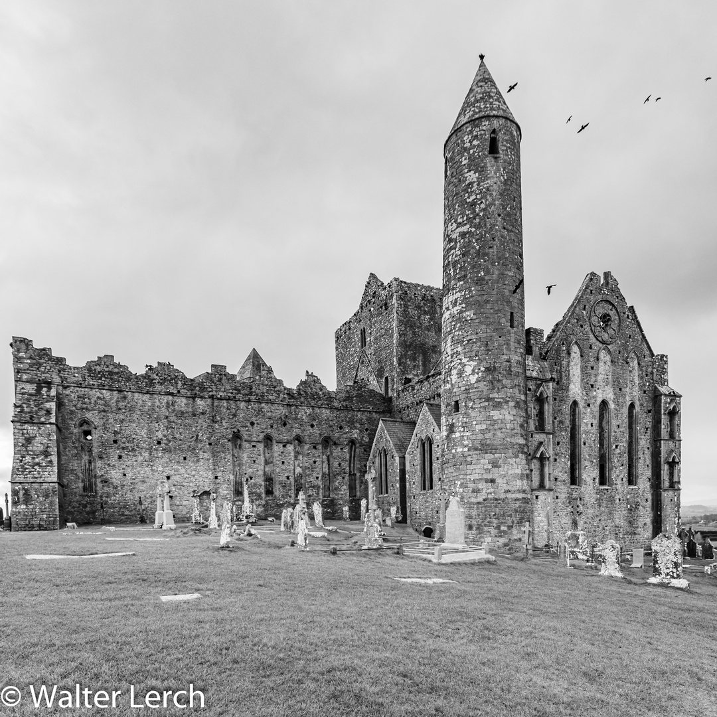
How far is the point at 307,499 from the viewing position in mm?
33938

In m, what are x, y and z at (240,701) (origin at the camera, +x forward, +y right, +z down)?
(5.96, -1.24, 3.60)

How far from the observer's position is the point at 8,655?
6449mm

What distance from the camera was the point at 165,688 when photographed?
6078 millimetres

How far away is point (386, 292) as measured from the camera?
41.1 metres

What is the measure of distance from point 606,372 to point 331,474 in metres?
16.9

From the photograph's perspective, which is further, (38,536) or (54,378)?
(54,378)

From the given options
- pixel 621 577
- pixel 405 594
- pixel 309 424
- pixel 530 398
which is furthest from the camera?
pixel 309 424

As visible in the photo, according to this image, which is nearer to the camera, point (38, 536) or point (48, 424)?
point (38, 536)

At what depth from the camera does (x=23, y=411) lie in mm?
27328

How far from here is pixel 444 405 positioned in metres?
22.7

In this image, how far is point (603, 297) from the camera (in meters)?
31.5

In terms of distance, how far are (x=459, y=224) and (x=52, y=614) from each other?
751 inches

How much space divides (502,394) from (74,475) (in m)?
21.7

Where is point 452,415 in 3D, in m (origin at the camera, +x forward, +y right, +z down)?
(22.09, 3.65, 2.20)

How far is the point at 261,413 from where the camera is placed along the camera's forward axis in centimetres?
3350

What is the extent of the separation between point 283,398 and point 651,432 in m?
21.0

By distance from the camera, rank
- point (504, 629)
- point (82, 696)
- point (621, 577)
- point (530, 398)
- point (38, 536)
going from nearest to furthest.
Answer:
point (82, 696), point (504, 629), point (621, 577), point (38, 536), point (530, 398)

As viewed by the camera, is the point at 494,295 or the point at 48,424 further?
the point at 48,424

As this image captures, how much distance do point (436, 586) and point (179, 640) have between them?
22.7 ft

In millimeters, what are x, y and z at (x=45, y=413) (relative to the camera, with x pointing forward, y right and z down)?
(27719, -15255, 2669)

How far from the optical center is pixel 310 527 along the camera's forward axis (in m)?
25.0

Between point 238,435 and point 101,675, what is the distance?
26941mm
